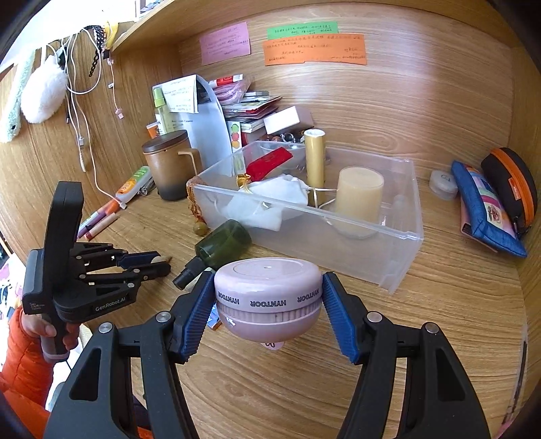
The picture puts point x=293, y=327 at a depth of 9cm.
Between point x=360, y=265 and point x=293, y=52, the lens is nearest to point x=360, y=265.
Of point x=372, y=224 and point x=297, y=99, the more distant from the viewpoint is point x=297, y=99.
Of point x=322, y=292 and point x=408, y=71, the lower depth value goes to point x=322, y=292.
